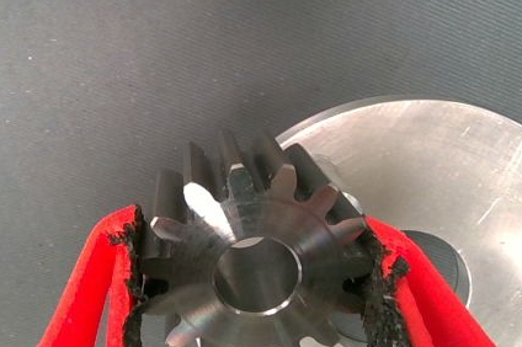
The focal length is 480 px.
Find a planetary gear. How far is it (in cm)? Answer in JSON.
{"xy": [250, 256], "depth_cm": 8.5}
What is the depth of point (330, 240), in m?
0.08
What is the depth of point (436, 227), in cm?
14.8
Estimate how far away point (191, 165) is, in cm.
9.0
